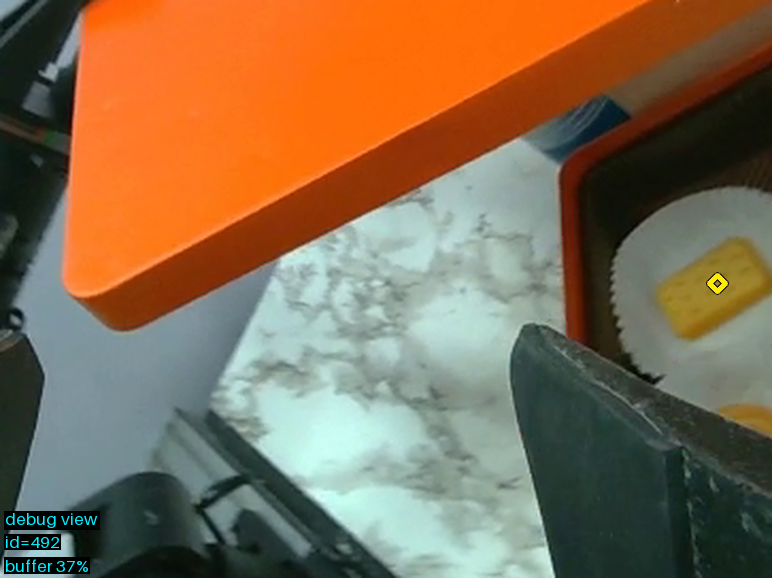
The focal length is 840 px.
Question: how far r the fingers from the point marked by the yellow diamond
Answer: Around 295 mm, I'd say.

